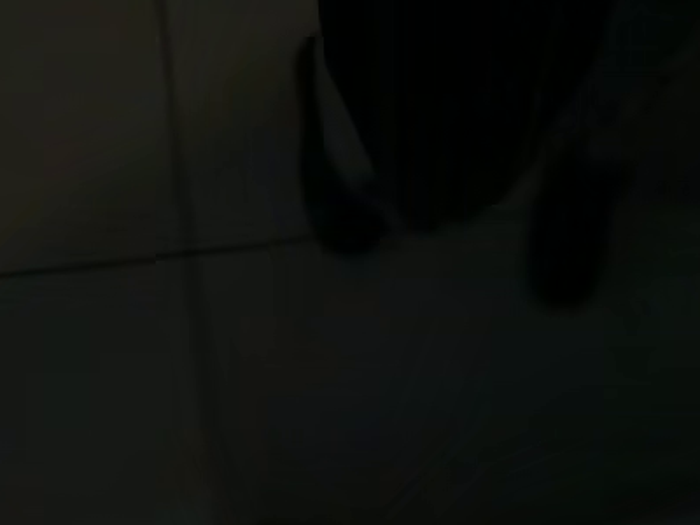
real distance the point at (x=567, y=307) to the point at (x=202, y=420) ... 12.9 inches
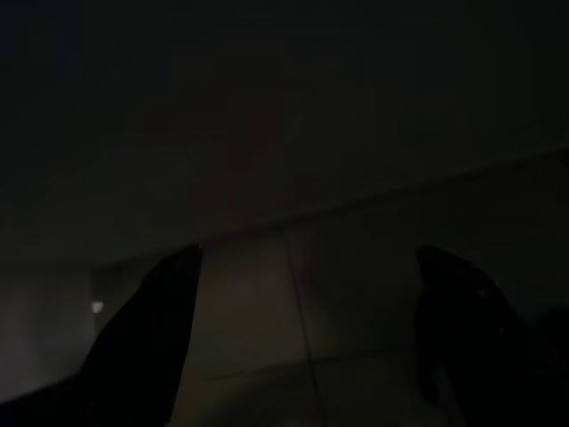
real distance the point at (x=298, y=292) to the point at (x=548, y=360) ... 24.6 inches
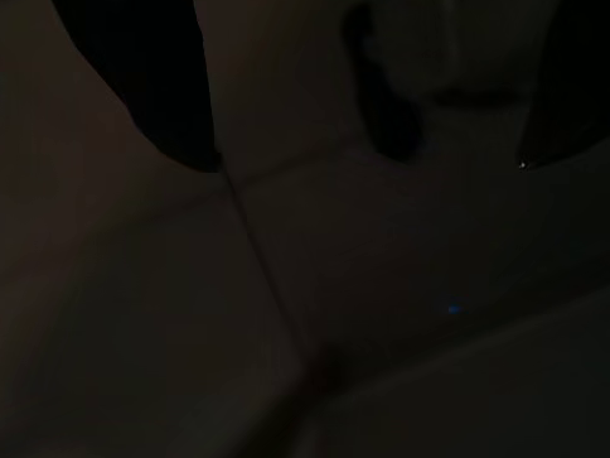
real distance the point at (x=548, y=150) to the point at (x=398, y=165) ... 21.3 inches
